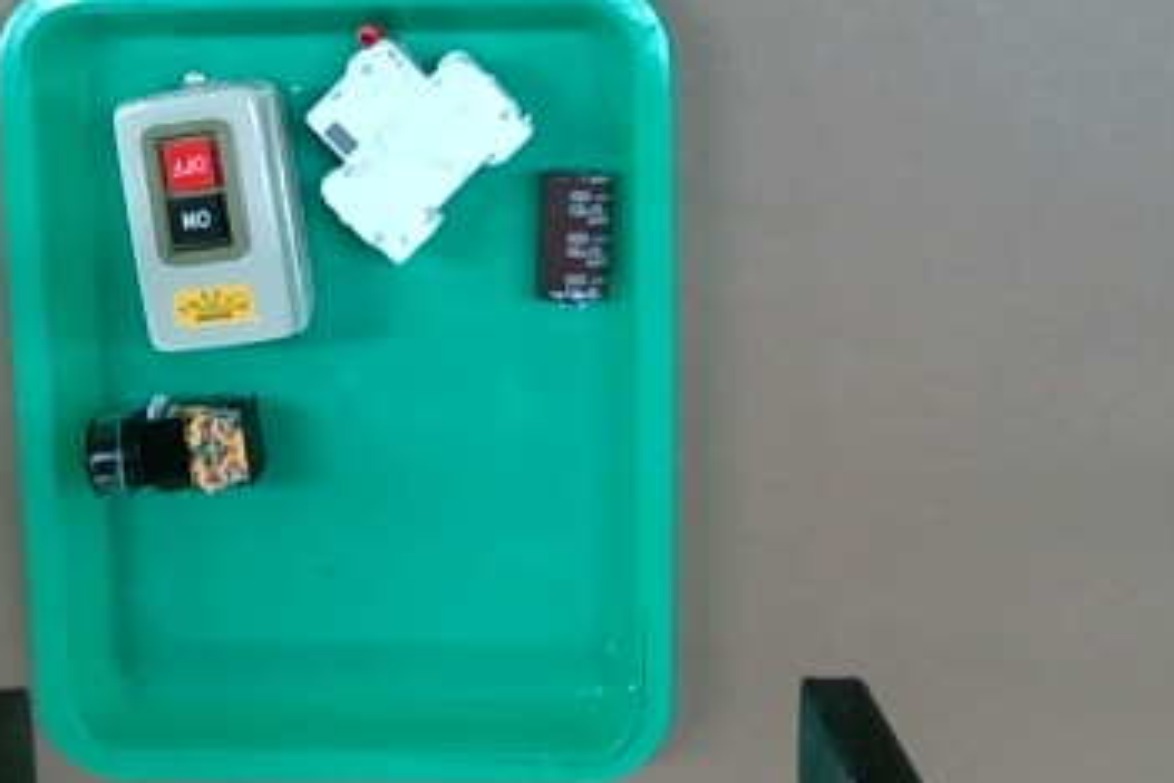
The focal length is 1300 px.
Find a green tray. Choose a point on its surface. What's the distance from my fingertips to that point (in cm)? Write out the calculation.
Where the fingertips would meet: pixel (424, 708), depth ≈ 16.4 cm
Green tray: pixel (61, 406), depth ≈ 52.5 cm
Forward = object depth - fingertip depth = 52.5 - 16.4 = 36.1 cm
Right of the fingertips ≈ -17.0 cm
Down from the fingertips ≈ 1.4 cm
Total distance = sqrt(forward^2 + right^2 + down^2) = sqrt(36.1^2 + (-17.0)^2 + 1.4^2) = 39.9 cm
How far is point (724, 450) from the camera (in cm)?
54.0
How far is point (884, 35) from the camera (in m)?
0.51
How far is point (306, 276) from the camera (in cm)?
51.4
